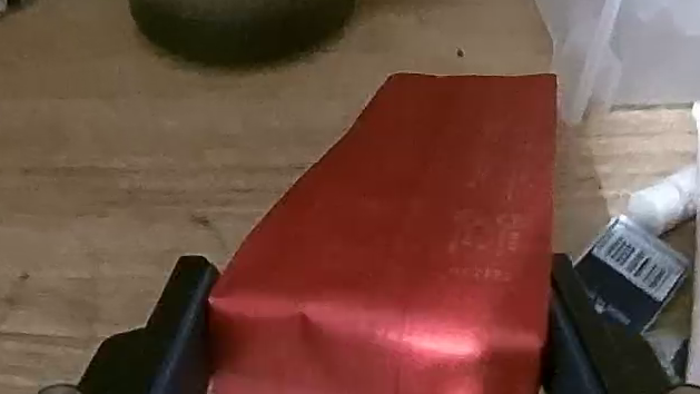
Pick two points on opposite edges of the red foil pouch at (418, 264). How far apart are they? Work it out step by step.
Real span ≈ 5.1 cm
Endpoints: (235, 256), (548, 271)
Apparent span = √((548 − 235)² + (271 − 256)²) = 313 px
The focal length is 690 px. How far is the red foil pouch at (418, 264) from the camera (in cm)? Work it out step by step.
Depth = focal length × real span ÷ apparent span = 690 × 5.1 ÷ 313 = 11.2 cm
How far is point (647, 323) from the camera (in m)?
0.16
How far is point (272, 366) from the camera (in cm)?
10.1
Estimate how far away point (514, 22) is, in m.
0.27
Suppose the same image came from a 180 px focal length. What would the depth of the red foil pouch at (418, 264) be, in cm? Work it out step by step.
Depth = focal length × real span ÷ apparent span = 180 × 5.1 ÷ 313 = 2.9 cm
